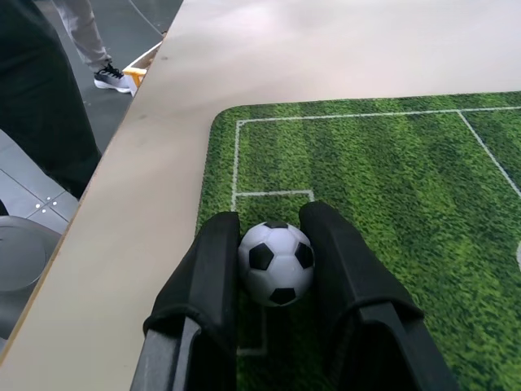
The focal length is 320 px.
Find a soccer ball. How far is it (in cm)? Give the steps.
Location: (275, 254)
Endpoints: (275, 222), (275, 305)
Apparent size = 305 - 222 = 83 px
Physical size: about 2.0 cm
Depth = focal length * physical size / apparent size = 320 * 2.0 / 83 = 7.7 cm
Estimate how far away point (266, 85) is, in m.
0.185
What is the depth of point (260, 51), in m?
0.221
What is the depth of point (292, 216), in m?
0.117
